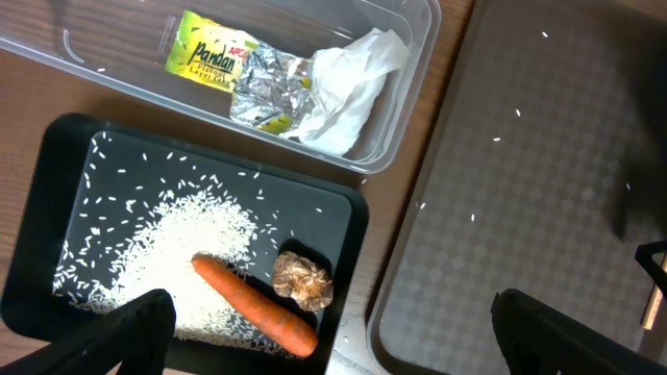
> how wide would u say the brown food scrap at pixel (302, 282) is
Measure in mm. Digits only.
37
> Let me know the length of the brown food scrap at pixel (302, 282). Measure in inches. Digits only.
2.4
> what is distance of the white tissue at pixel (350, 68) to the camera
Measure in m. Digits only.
0.282
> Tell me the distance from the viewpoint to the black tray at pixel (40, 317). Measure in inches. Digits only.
11.5
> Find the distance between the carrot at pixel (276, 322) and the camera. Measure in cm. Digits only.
30.1
